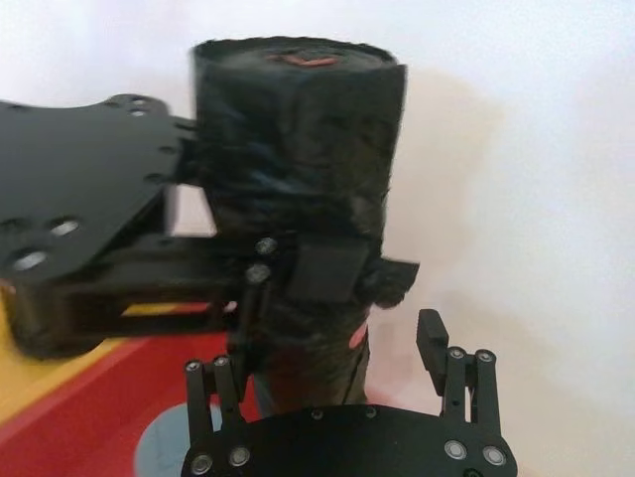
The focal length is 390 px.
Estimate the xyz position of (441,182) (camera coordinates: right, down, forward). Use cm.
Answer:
(5.6, -2.6, 17.9)

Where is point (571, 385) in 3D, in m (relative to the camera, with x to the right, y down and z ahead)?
(0.118, 0.068, 0.180)

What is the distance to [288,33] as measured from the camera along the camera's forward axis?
19.1cm

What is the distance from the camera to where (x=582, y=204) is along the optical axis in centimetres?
15.0

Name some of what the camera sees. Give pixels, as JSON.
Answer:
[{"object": "bag", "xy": [297, 168]}]

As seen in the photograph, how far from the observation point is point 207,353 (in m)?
0.287

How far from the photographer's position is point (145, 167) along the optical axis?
0.114 m

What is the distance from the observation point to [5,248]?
0.268 ft

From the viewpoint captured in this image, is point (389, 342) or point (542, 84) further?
point (389, 342)

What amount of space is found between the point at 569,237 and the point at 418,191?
0.066 metres

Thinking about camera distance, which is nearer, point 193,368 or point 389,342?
point 193,368

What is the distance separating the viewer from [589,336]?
167 millimetres

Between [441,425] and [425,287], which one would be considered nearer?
[441,425]

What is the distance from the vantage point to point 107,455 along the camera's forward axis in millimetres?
254

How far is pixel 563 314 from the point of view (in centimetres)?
17.0

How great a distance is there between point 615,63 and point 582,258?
7.3 centimetres

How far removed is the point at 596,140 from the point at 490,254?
0.202 ft

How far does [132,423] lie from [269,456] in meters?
0.240
